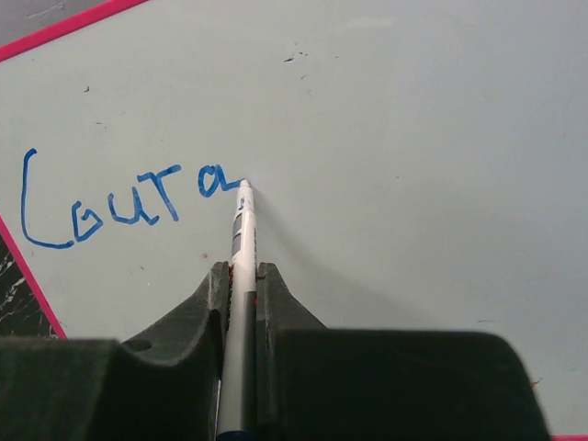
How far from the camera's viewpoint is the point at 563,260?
0.186 m

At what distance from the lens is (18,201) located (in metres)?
0.221

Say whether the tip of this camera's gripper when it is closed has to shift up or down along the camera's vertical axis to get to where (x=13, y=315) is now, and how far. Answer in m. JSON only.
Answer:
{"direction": "down", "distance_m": 0.088}

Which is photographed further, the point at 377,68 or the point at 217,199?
the point at 217,199

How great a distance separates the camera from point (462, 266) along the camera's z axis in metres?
0.194

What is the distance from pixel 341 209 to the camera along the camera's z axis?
0.630 ft

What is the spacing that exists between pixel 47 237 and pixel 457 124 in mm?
228

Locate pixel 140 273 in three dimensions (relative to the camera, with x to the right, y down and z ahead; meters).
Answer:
(-0.090, 0.031, 0.226)

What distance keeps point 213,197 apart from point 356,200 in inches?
2.80

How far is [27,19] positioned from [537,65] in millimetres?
581

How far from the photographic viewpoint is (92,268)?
0.756 ft

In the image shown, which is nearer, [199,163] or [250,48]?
[250,48]

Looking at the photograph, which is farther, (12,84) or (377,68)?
(12,84)

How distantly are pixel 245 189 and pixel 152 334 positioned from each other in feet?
0.386

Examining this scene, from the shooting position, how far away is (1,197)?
221mm

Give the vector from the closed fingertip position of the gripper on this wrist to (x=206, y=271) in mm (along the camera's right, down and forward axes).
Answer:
(-31, 9, 70)

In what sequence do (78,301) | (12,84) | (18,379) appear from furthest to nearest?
(78,301), (12,84), (18,379)

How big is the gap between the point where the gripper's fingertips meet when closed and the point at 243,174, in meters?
0.062

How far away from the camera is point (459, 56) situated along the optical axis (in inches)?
6.35

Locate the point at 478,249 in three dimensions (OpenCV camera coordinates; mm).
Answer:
(85, 13, 190)

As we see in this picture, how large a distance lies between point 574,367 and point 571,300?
0.042 metres

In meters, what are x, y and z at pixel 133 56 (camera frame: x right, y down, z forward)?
(-0.075, -0.076, 0.180)

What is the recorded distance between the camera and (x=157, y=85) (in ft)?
0.602

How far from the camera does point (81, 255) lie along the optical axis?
0.748 ft

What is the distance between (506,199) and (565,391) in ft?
0.379

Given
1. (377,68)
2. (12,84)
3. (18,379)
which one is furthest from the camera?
(12,84)

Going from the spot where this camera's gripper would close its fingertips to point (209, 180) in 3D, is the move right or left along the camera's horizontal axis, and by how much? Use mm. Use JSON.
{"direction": "left", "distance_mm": 24}
